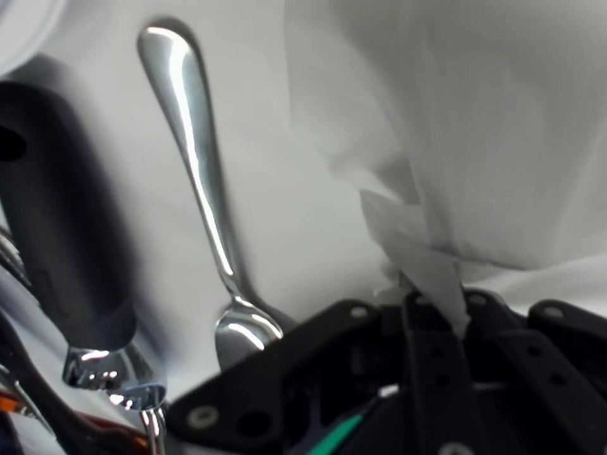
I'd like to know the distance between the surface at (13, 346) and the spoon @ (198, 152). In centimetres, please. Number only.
16.8
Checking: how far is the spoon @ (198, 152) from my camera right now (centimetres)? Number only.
15.4
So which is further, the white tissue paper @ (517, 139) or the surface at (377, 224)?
surface at (377, 224)
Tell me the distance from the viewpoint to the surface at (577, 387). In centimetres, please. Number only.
8.3
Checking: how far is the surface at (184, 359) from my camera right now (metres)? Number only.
0.244
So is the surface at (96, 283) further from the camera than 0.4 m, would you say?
nope
